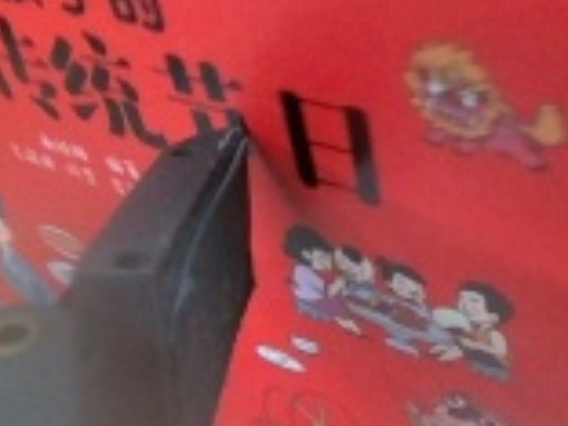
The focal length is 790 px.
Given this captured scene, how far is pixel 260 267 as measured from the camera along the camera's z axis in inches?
4.82

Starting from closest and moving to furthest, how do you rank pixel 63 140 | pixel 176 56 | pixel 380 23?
pixel 380 23 < pixel 176 56 < pixel 63 140

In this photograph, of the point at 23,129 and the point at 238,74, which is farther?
the point at 23,129

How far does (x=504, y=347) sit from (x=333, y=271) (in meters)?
0.025

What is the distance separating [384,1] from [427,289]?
35mm

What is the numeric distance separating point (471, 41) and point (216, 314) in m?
0.040

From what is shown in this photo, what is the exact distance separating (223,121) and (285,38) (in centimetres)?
1.3

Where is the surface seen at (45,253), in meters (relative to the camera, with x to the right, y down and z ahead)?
(-0.053, 0.009, 0.188)

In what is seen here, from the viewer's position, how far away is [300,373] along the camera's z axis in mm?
149

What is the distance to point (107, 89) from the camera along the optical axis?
0.411 ft

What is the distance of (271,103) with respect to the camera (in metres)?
0.095

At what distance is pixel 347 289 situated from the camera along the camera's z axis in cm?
10.8

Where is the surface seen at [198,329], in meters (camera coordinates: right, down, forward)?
(-0.008, 0.011, 0.080)

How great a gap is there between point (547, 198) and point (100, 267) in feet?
0.137

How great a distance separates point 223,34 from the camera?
10.4 centimetres

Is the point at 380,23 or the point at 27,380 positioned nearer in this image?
the point at 27,380

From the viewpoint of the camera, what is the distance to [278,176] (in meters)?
0.097

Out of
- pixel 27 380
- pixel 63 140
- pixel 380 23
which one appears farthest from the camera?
pixel 63 140

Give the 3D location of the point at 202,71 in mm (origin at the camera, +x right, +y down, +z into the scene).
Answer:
(-10, -17, 97)

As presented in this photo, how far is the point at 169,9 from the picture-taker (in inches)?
4.19

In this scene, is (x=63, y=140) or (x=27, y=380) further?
(x=63, y=140)

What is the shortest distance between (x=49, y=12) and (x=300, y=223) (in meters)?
0.054

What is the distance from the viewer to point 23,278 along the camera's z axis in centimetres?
20.9
